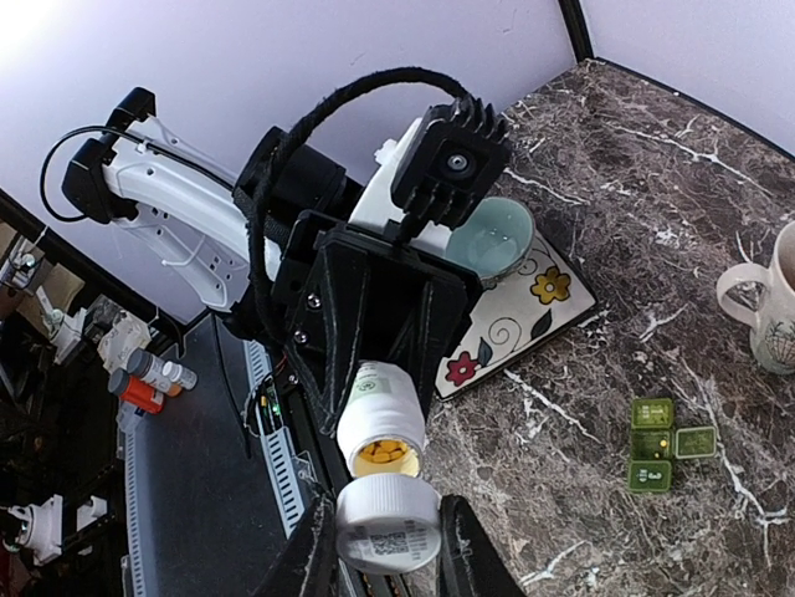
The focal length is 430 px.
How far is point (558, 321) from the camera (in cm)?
43.7
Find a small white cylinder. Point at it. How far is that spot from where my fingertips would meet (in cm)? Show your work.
Where the fingertips would meet: pixel (387, 515), depth: about 9.4 cm
Small white cylinder: pixel (381, 416), depth: about 12.4 cm
Ahead = object depth - fingertip depth = 12.4 - 9.4 = 3.0 cm
Right of the fingertips: about -0.2 cm
Down from the fingertips: about -1.7 cm
Distance = sqrt(ahead^2 + right^2 + down^2) = sqrt(3.0^2 + (-0.2)^2 + (-1.7)^2) = 3.5 cm
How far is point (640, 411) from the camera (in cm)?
33.8
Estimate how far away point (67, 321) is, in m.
1.08
